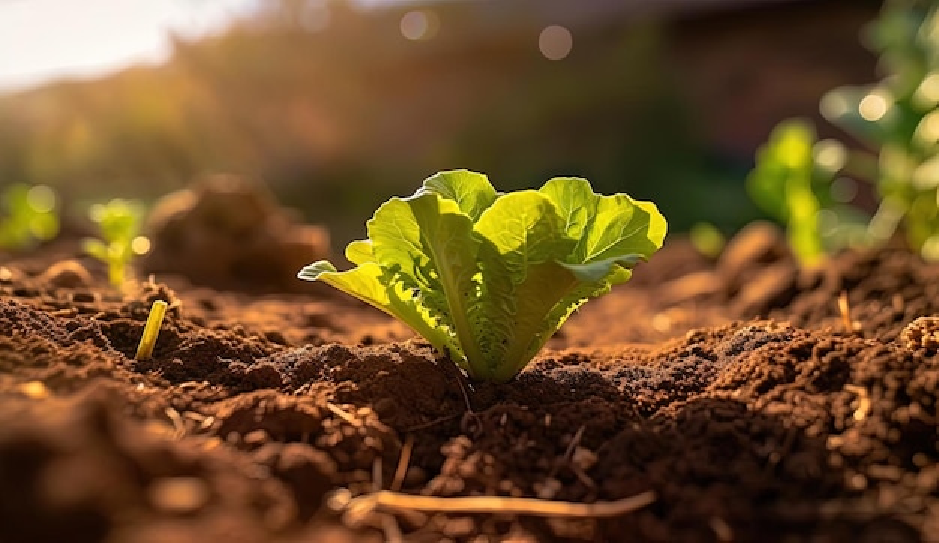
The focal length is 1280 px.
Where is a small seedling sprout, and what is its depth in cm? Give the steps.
Pixel: (117, 236)
Opposite edges: (114, 285), (119, 200)
Size in pixels = sqrt((119 - 114)^2 + (285 - 200)^2) = 85 px
Physical size: about 4.0 cm
Depth = focal length * physical size / size in pixels = 1280 * 4.0 / 85 = 60.2 cm
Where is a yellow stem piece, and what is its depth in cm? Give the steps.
Pixel: (503, 506)
Opposite edges: (353, 500), (650, 503)
Size in pixels = sqrt((650 - 353)^2 + (503 - 500)^2) = 297 px
Physical size: about 7.9 cm
Depth = focal length * physical size / size in pixels = 1280 * 7.9 / 297 = 34.0 cm
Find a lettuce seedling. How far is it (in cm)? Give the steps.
Pixel: (494, 263)
Opposite edges: (302, 278), (662, 239)
Size in pixels = sqrt((662 - 302)^2 + (278 - 239)^2) = 362 px
Physical size: about 11.7 cm
Depth = focal length * physical size / size in pixels = 1280 * 11.7 / 362 = 41.4 cm
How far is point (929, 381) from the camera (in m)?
0.368
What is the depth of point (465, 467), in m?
0.355
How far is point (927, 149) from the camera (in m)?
0.812
